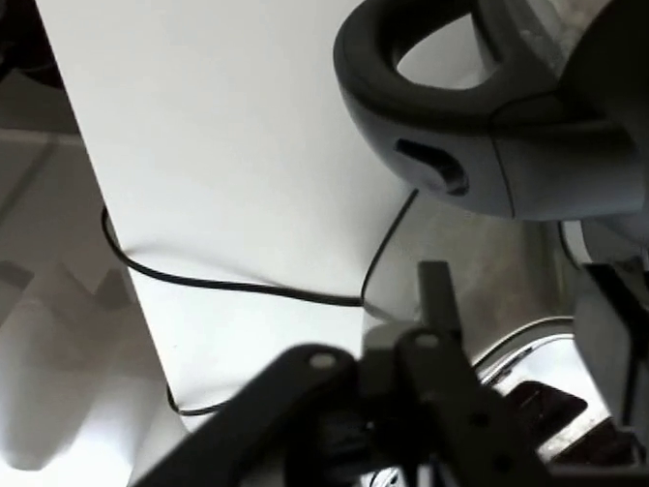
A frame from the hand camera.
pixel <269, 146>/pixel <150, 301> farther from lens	Pixel <150, 301>.
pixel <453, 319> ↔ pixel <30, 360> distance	0.923 m.
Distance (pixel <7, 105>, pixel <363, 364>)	1.896 m.
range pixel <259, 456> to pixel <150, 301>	0.561 m.
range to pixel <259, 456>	0.097 m.
